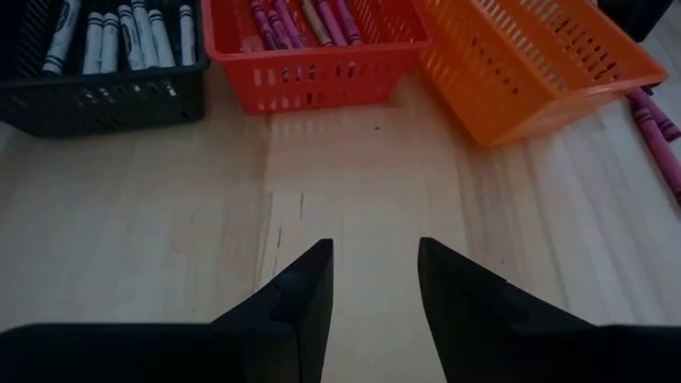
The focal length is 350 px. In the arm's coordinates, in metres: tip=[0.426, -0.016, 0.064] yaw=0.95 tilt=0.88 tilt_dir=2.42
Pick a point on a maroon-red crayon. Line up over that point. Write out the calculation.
Maroon-red crayon: at (658, 145)
Where the gripper would land: (349, 299)
Offset right in the image ≈ 0.210 m
Offset up in the image ≈ 0.106 m
Image right, in the arm's axes = (cos(yaw), sin(yaw)) = (cos(0.95), sin(0.95)) = (0.582, 0.813)
Image up, in the arm's axes = (-sin(yaw), cos(yaw)) = (-0.813, 0.582)
Move = offset right × image right + offset up × image up = 0.210 × (0.582, 0.813) + 0.106 × (-0.813, 0.582) = (0.036, 0.232) m
New position = tip + move = (0.426, -0.016) + (0.036, 0.232) = (0.462, 0.216) m
Length of the move = √(0.036² + 0.232²) = 0.235 m
Lined up before the move (within 0.02 m)? 0.235 ≥ 0.02, so no
